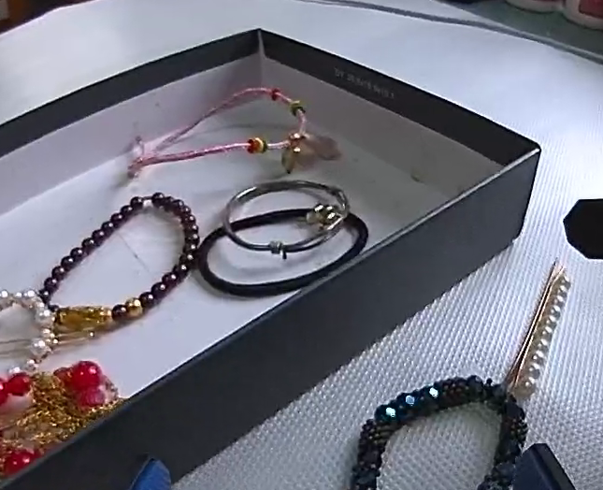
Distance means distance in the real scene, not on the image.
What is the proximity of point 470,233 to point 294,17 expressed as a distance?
0.31 m

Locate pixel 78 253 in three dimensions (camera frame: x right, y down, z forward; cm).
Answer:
(-8.4, 0.2, 20.7)

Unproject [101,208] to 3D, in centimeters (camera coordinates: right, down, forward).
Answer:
(-8.6, -1.7, 23.7)

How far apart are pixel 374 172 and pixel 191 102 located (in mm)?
103

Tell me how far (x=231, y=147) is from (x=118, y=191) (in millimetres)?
54

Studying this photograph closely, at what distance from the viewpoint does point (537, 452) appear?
0.10 meters

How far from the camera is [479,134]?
0.676ft

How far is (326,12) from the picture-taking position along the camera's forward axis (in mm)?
437

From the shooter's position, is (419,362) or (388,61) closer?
(419,362)

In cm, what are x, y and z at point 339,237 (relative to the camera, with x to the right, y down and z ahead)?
(1.4, -0.3, 21.3)

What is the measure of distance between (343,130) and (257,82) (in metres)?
0.06

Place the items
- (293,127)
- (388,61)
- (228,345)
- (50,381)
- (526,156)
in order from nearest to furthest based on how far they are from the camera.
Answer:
(228,345), (50,381), (526,156), (293,127), (388,61)

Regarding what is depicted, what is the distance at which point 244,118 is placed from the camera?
29.1cm

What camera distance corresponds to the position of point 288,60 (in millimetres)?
280

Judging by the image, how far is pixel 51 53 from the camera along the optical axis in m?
0.42

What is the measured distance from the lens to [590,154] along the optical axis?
0.877ft

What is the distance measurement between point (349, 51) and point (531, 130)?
0.14 metres

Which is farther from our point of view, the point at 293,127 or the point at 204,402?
the point at 293,127

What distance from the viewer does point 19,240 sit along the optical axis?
0.734 ft

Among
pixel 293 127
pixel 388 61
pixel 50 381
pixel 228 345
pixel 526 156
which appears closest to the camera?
pixel 228 345

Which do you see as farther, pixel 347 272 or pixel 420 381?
pixel 420 381

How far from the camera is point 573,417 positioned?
151 millimetres

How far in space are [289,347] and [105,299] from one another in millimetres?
83
